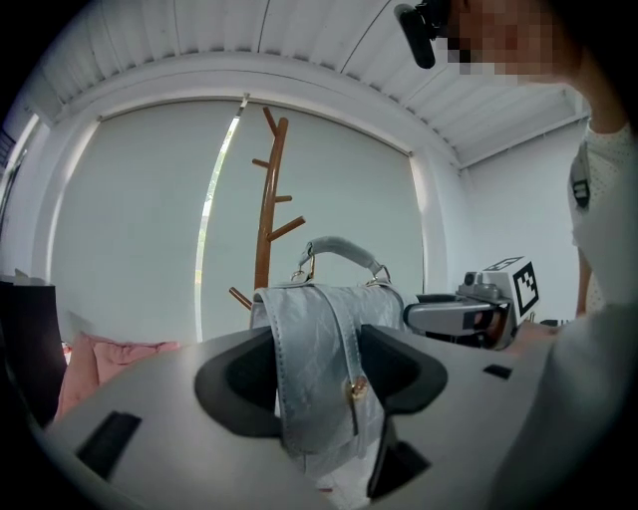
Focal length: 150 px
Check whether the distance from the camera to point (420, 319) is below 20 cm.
yes
